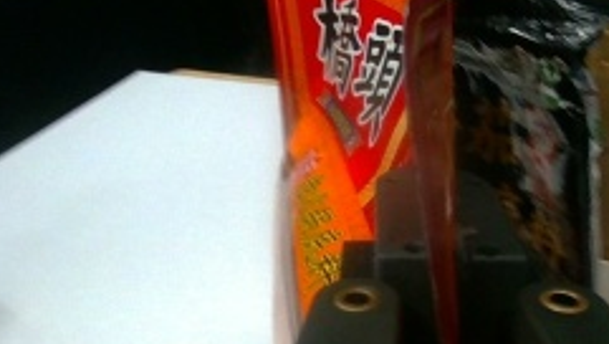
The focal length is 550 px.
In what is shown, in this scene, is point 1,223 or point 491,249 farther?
point 1,223

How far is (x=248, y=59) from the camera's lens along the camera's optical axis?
1787 millimetres

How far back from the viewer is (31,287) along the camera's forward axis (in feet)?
1.52

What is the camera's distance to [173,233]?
1.516ft

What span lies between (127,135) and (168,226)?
21.0 cm

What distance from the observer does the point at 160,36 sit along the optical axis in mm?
1569

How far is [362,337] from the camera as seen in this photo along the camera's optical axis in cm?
6.3

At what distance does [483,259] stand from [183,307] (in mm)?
340

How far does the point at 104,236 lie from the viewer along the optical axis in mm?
491

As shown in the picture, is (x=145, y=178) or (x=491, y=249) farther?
(x=145, y=178)

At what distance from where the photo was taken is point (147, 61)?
5.062 ft

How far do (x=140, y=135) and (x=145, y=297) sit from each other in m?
0.27

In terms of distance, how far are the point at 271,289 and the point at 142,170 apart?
0.25 meters

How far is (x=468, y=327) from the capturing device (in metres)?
0.08

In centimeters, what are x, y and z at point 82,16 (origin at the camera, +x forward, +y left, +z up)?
(137.6, 51.7, 36.5)

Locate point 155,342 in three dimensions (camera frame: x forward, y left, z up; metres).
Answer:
(0.367, 0.095, -0.111)

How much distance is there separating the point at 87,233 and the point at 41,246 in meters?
0.04

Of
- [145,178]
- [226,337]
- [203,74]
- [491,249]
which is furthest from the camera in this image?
[203,74]

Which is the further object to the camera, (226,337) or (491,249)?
(226,337)

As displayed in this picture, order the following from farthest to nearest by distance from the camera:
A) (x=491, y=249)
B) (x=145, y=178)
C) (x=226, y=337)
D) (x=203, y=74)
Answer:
1. (x=203, y=74)
2. (x=145, y=178)
3. (x=226, y=337)
4. (x=491, y=249)

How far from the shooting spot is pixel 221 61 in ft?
5.79

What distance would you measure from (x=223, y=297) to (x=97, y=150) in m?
0.33

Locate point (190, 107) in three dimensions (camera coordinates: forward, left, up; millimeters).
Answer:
(661, 129, 74)
